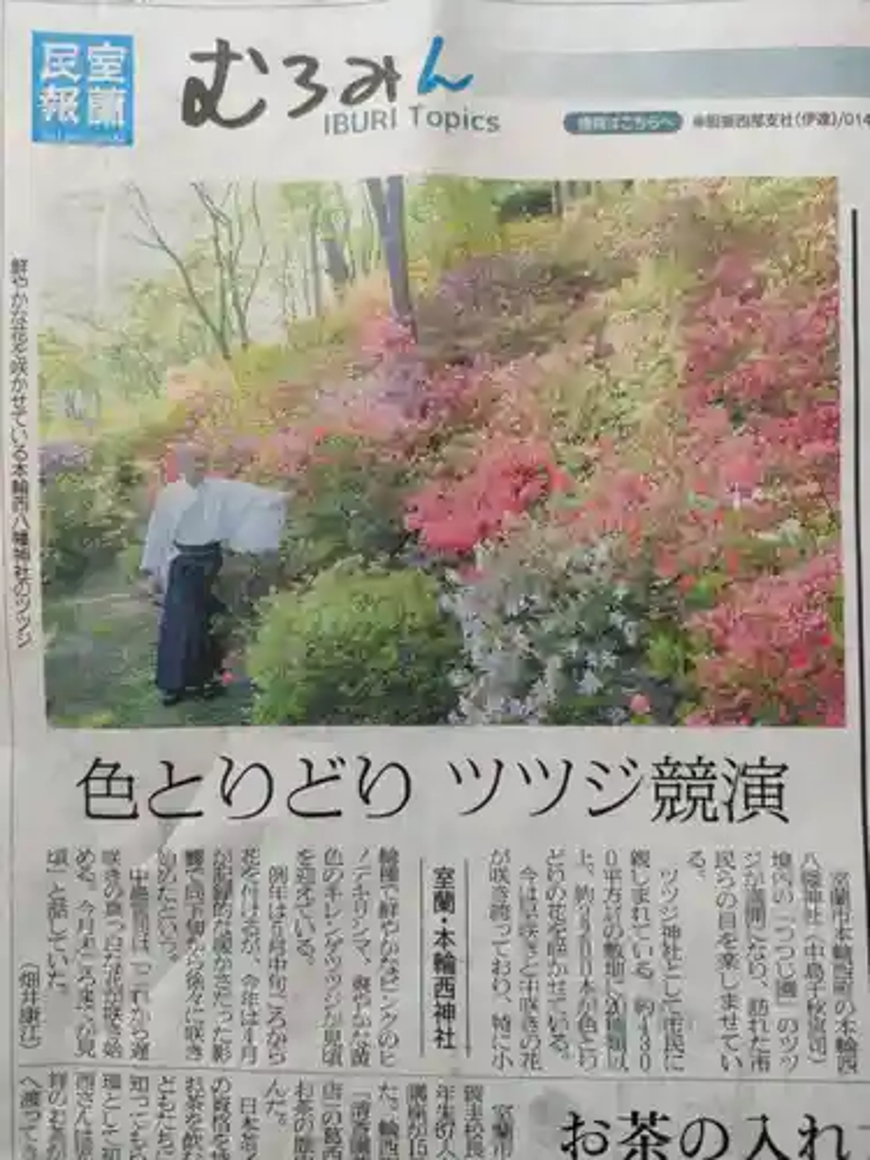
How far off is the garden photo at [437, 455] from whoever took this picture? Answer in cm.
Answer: 37.3 cm
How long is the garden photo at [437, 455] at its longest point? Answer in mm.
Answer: 148 mm
